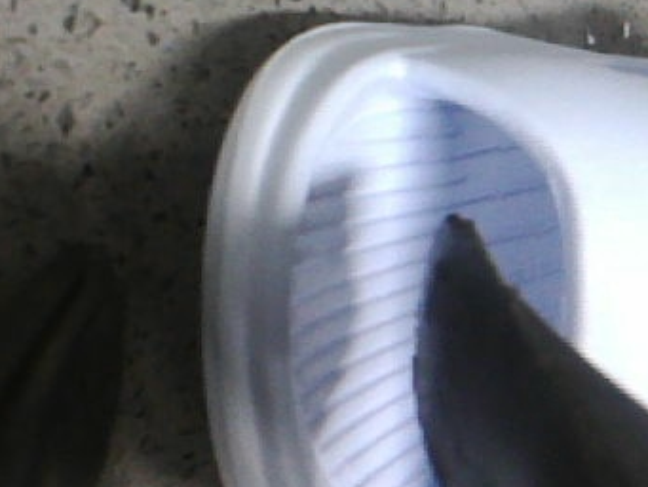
### Would you say point column 185, row 263 or point column 61, row 440 is farther from the camera?
Point column 185, row 263

### Now find how far point column 633, row 457 is from point column 154, row 193.
Approx. 79 millimeters

### Report the depth value at point column 154, row 193.
Approx. 136 millimeters

### If I'm looking through this camera, how far away is point column 253, row 166?
Approx. 121 millimeters

